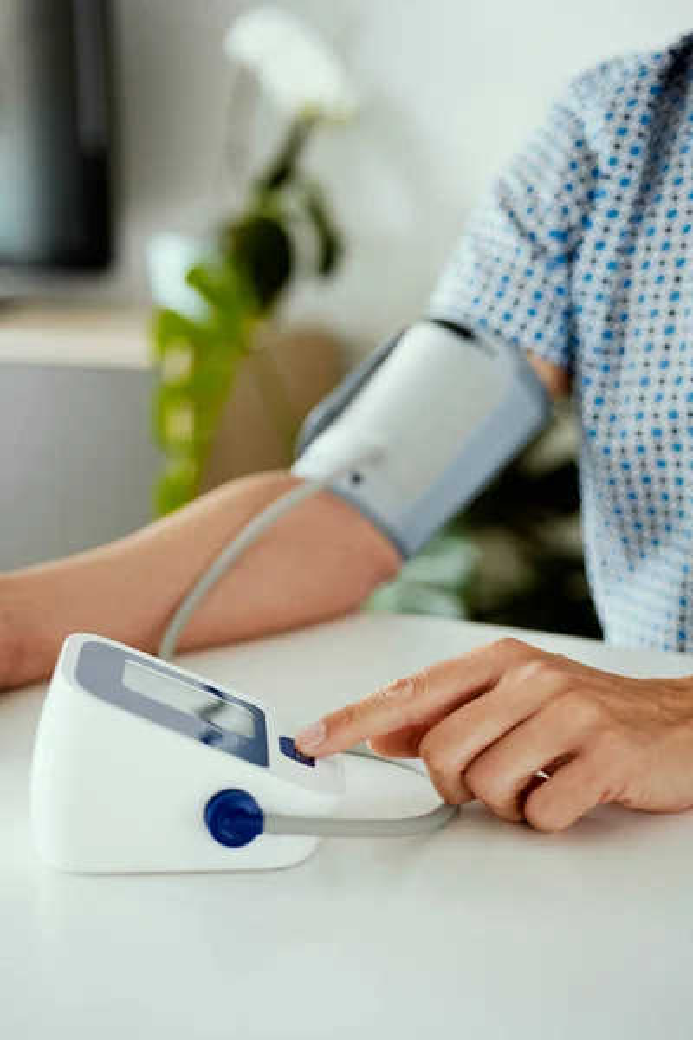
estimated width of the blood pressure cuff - 0.14 metres
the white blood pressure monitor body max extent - 0.13 metres
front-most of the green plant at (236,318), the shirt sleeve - the shirt sleeve
